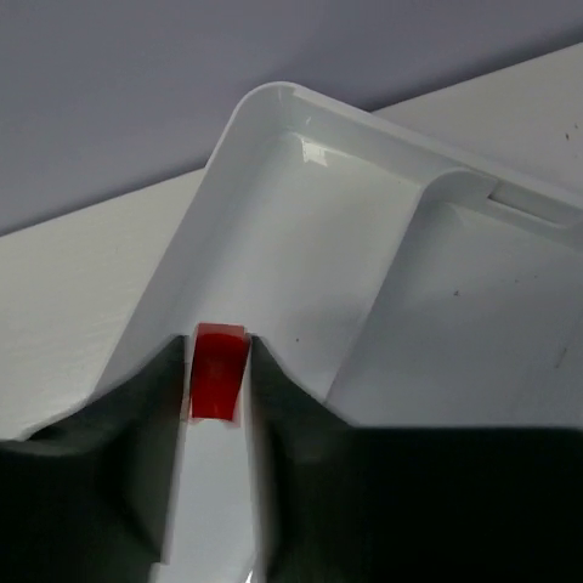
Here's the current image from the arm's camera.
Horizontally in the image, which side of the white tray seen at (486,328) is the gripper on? Left.
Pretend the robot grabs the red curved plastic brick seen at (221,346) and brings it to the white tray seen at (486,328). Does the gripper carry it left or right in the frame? Right.
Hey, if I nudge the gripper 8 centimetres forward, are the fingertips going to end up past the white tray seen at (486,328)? Yes.
